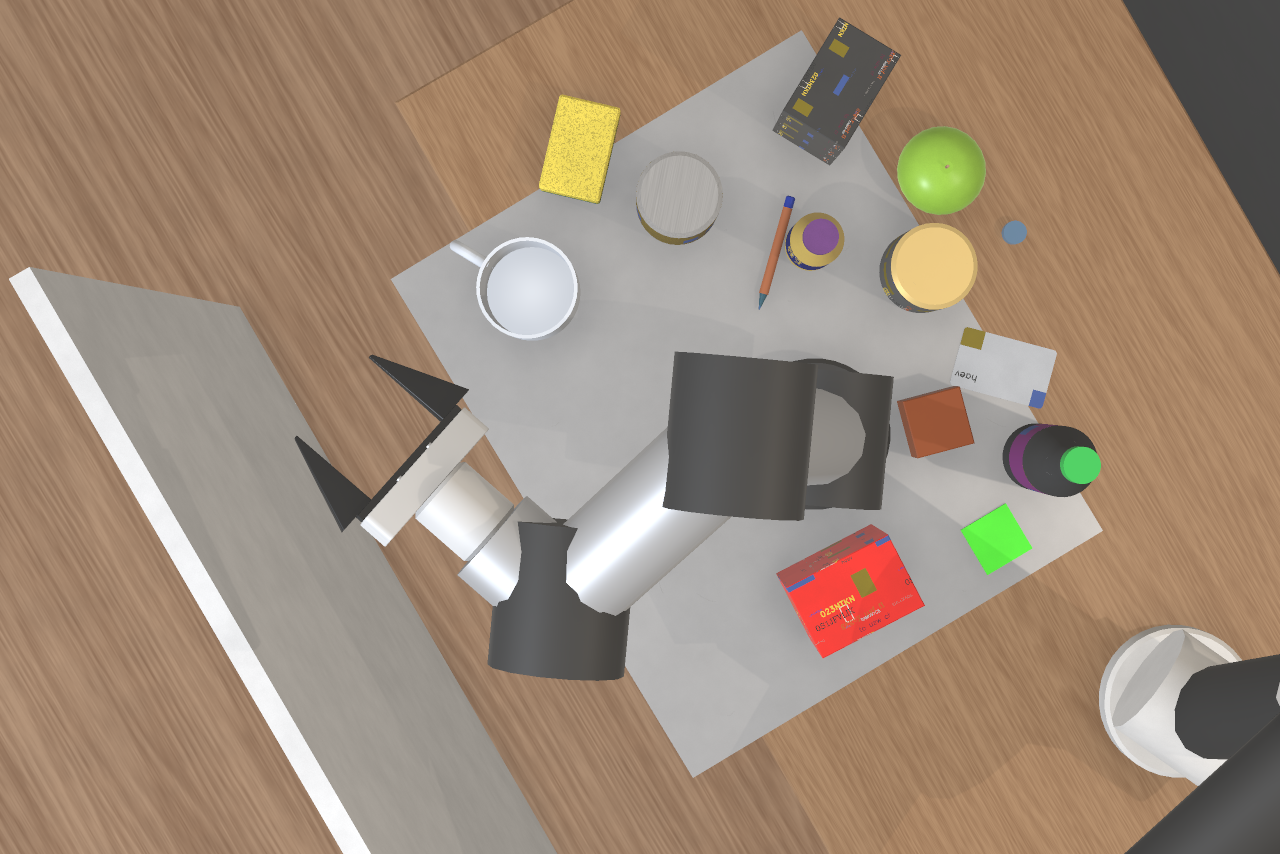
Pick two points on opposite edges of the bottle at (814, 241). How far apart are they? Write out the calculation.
Physical span ≈ 4.4 cm
Edge pixels: (796, 223), (833, 260)
Span in the image = √((833 − 796)² + (260 − 223)²) = 52 px
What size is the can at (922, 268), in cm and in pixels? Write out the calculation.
Physical span ≈ 8.6 cm
Edge pixels: (880, 279), (975, 256)
Span in the image = √((975 − 880)² + (279 − 256)²) = 98 px
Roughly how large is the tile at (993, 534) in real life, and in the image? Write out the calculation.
Physical span ≈ 4.7 cm
Edge pixels: (983, 516), (1009, 561)
Span in the image = √((1009 − 983)² + (561 − 516)²) = 52 px
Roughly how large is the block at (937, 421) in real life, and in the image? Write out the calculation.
Physical span ≈ 5.6 cm
Edge pixels: (904, 430), (966, 414)
Span in the image = √((966 − 904)² + (430 − 414)²) = 64 px
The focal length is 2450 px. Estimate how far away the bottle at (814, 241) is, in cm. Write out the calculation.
Distance from the camera = focal length × physical span / span in the image = 2450 × 4.4 / 52 = 207.3 cm
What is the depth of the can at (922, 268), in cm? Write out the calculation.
Distance from the camera = focal length × physical span / span in the image = 2450 × 8.6 / 98 = 215.0 cm
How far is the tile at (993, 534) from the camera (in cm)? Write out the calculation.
Distance from the camera = focal length × physical span / span in the image = 2450 × 4.7 / 52 = 221.4 cm
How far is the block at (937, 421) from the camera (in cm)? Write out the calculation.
Distance from the camera = focal length × physical span / span in the image = 2450 × 5.6 / 64 = 214.4 cm
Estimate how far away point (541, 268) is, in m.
2.191
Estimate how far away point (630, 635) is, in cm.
220.1
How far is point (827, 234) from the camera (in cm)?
206.4
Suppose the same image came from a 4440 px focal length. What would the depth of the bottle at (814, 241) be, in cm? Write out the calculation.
Distance from the camera = focal length × physical span / span in the image = 4440 × 4.4 / 52 = 375.7 cm
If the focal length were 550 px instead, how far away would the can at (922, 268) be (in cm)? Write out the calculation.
Distance from the camera = focal length × physical span / span in the image = 550 × 8.6 / 98 = 48.3 cm
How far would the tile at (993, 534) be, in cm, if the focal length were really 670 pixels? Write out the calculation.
Distance from the camera = focal length × physical span / span in the image = 670 × 4.7 / 52 = 60.6 cm
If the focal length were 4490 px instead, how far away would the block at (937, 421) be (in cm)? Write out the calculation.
Distance from the camera = focal length × physical span / span in the image = 4490 × 5.6 / 64 = 392.9 cm
